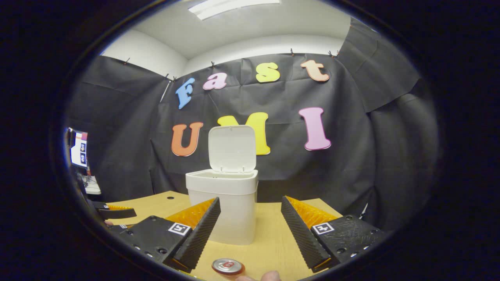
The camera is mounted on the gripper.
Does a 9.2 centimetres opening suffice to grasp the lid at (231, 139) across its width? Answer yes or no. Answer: no
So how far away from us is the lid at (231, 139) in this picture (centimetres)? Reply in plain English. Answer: The lid at (231, 139) sits 48.3 centimetres from the camera.
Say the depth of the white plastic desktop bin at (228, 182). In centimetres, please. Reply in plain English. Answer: The distance between the lens and the white plastic desktop bin at (228, 182) is 29.6 centimetres.
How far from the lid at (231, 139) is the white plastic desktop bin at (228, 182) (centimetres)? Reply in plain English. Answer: The segment joining the white plastic desktop bin at (228, 182) and the lid at (231, 139) has a length of 23.0 centimetres.
